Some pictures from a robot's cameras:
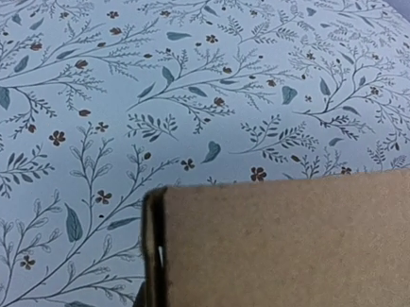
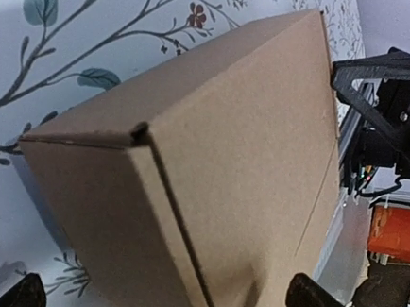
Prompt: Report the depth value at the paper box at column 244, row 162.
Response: About 9 centimeters.

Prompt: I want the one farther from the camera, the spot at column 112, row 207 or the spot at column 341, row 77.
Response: The more distant is the spot at column 341, row 77.

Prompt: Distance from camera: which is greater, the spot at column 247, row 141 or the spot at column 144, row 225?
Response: The spot at column 247, row 141 is farther.

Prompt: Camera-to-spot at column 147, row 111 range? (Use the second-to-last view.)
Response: Depth: 33 centimeters.

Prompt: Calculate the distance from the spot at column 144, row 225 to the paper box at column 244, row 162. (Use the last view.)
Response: It's about 4 centimeters.

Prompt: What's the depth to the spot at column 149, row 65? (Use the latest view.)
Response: Roughly 14 centimeters.

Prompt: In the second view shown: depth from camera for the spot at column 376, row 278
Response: Looks like 207 centimeters.

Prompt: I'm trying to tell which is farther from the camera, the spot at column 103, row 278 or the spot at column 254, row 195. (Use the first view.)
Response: The spot at column 103, row 278 is further away.

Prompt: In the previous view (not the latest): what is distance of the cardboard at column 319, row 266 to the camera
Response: Roughly 5 centimeters from the viewpoint.

